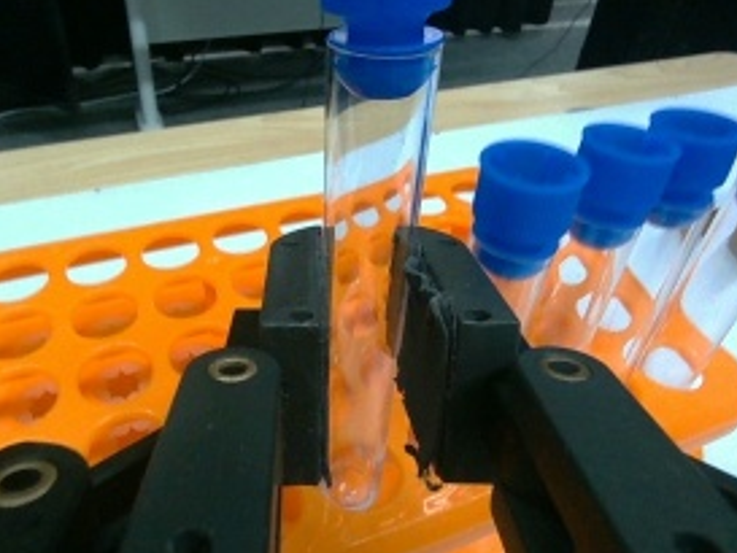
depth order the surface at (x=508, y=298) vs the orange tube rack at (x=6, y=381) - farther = orange tube rack at (x=6, y=381)
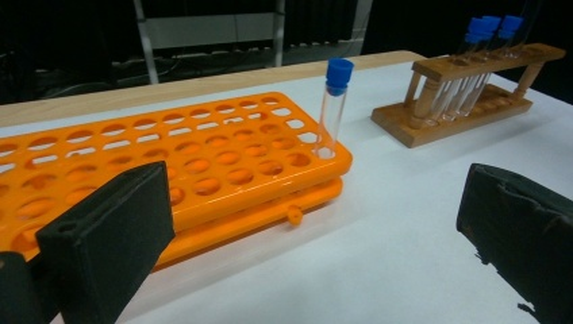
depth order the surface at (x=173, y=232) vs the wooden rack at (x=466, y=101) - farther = wooden rack at (x=466, y=101)
